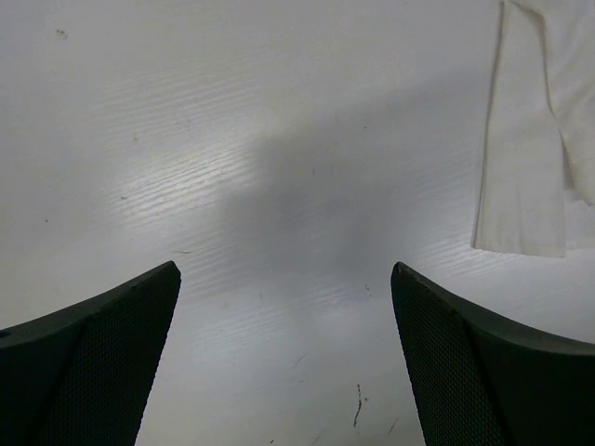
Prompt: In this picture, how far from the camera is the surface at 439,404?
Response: About 96 millimeters.

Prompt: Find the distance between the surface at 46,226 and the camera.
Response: About 261 millimeters.

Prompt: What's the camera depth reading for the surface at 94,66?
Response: About 246 millimeters.

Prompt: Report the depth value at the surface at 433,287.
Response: About 114 millimeters.

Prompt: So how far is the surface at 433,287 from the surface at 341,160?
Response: About 172 millimeters.

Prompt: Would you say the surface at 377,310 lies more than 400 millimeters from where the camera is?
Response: Nope.

